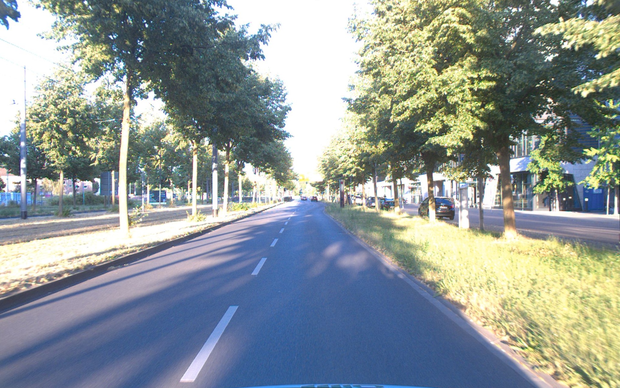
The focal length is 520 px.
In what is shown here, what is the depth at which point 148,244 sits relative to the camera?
1382 centimetres

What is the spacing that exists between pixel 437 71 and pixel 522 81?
4.20 m

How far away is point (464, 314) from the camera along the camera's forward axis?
269 inches

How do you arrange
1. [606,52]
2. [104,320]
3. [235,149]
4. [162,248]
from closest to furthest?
[104,320], [606,52], [162,248], [235,149]

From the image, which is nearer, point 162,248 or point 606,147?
point 162,248

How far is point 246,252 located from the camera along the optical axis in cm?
1398

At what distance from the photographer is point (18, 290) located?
7.41 metres

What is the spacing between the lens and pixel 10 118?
33788 millimetres

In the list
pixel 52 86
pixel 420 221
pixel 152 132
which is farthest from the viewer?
pixel 152 132

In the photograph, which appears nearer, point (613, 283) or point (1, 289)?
point (1, 289)

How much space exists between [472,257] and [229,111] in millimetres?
19174

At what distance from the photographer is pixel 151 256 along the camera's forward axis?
12.7 m

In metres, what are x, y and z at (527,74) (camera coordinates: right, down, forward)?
(5.14, -2.67, 12.62)

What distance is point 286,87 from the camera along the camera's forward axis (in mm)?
36028

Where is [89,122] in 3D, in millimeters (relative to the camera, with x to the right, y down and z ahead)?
(-15340, -4432, 35429)

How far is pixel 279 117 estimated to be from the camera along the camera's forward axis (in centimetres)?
3571

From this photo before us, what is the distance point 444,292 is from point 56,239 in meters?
13.6

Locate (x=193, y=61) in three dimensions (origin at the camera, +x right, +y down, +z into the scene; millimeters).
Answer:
(-3683, -3709, 15775)

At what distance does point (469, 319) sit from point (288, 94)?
1215 inches

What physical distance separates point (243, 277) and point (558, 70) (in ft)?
30.2

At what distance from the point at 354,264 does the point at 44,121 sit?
29834 mm

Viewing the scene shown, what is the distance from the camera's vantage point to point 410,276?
10082 millimetres

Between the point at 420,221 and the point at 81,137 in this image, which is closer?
the point at 420,221
